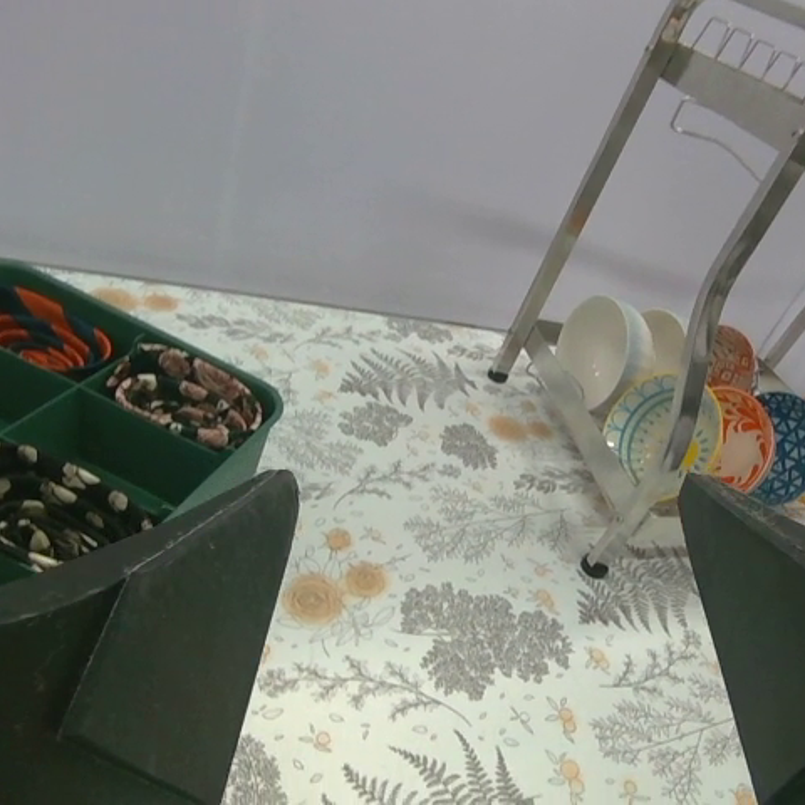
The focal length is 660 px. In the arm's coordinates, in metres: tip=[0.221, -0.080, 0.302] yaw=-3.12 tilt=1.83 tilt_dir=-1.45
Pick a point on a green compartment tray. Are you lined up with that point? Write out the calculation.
Green compartment tray: pixel (91, 428)
Spot straight below the gripper: below the image
Error right in the image ≈ -0.186 m
Error up in the image ≈ 0.233 m
Image right, in the arm's axes = (cos(yaw), sin(yaw)) = (cos(-3.12), sin(-3.12)) = (-1.000, -0.022)
Image up, in the arm's axes = (-sin(yaw), cos(yaw)) = (0.022, -1.000)
Move = error right × image right + error up × image up = -0.186 × (-1.000, -0.022) + 0.233 × (0.022, -1.000) = (0.191, -0.229) m
Target = tip + move = (0.221, -0.080) + (0.191, -0.229) = (0.412, -0.309) m
Length of the move = √(0.191² + (-0.229)²) = 0.298 m
Lined up (within 0.02 m)? 0.298 ≥ 0.02, so no
